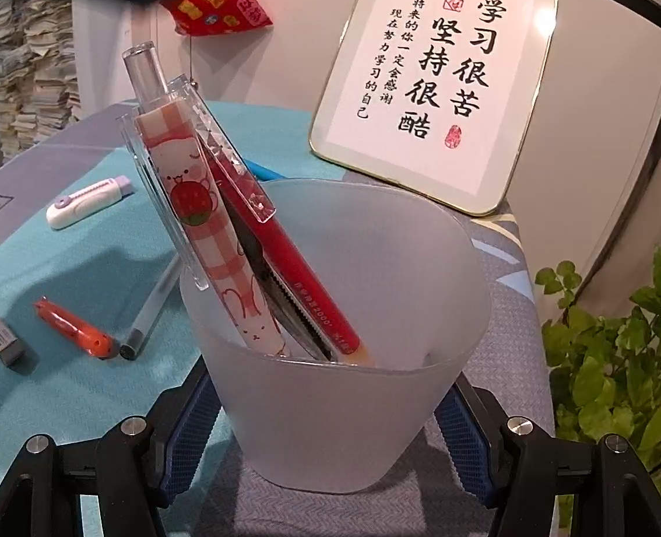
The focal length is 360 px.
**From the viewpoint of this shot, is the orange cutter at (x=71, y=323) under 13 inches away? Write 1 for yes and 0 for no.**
1

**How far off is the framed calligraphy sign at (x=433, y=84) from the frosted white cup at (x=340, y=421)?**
~11.5 inches

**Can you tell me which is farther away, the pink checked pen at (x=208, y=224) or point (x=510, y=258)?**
Point (x=510, y=258) sits farther back.

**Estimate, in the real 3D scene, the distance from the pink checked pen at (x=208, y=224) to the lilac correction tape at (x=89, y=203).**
Roughly 9.8 inches in a straight line.

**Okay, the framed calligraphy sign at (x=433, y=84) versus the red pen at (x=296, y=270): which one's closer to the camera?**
The red pen sits closer.

